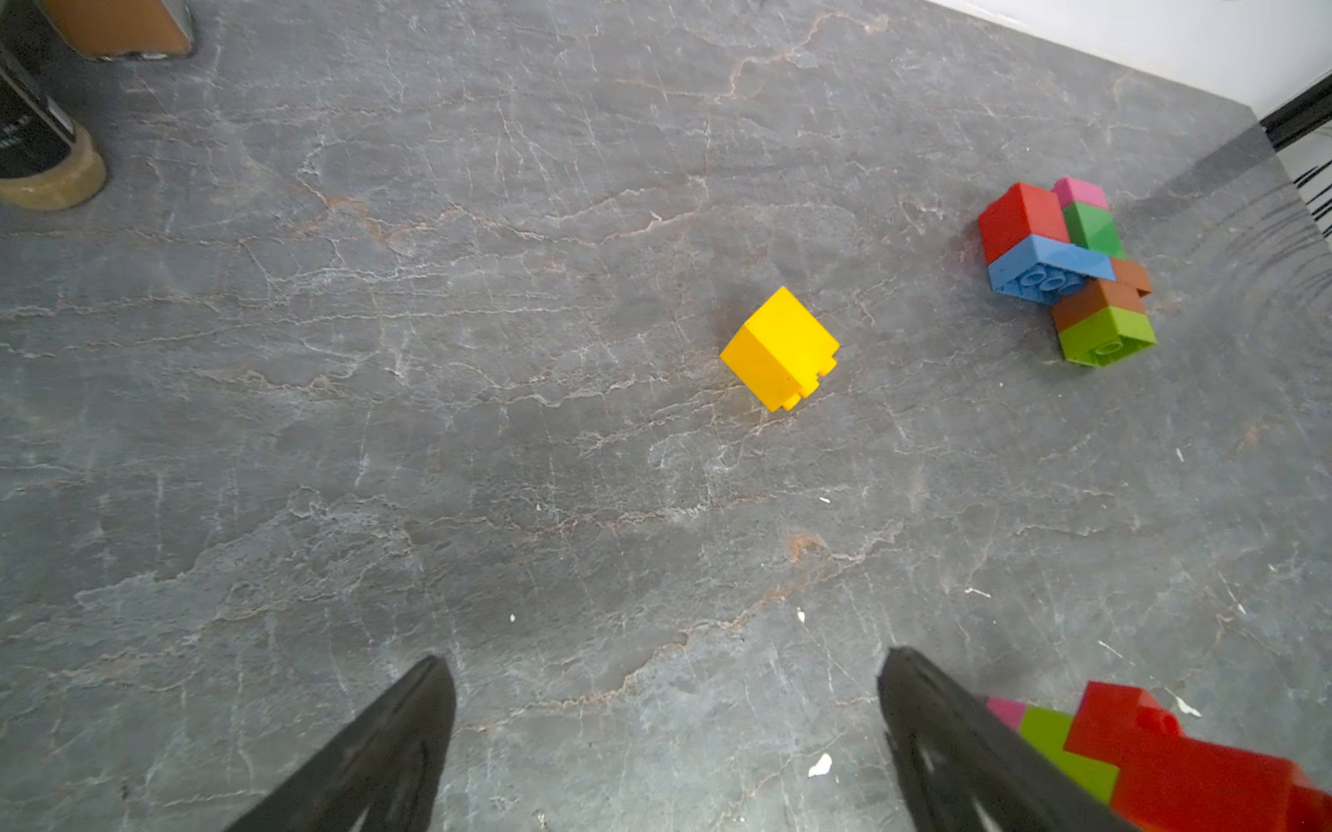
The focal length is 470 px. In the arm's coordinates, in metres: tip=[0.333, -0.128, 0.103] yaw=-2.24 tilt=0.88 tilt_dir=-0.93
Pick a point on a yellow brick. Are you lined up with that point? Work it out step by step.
Yellow brick: at (779, 351)
Spot straight below the gripper: (588, 650)
Error right in the picture ≈ 0.075 m
Error up in the picture ≈ 0.115 m
Picture right, in the arm's axes = (cos(yaw), sin(yaw)) = (cos(-2.24), sin(-2.24)) = (-0.620, -0.784)
Picture up, in the arm's axes = (-sin(yaw), cos(yaw)) = (0.784, -0.620)
Move = error right × picture right + error up × picture up = 0.075 × (-0.620, -0.784) + 0.115 × (0.784, -0.620) = (0.044, -0.130) m
New position = tip + move = (0.333, -0.128) + (0.044, -0.130) = (0.377, -0.258) m
Length of the move = √(0.044² + (-0.130)²) = 0.137 m
Lined up (within 0.02 m)? 0.137 ≥ 0.02, so no
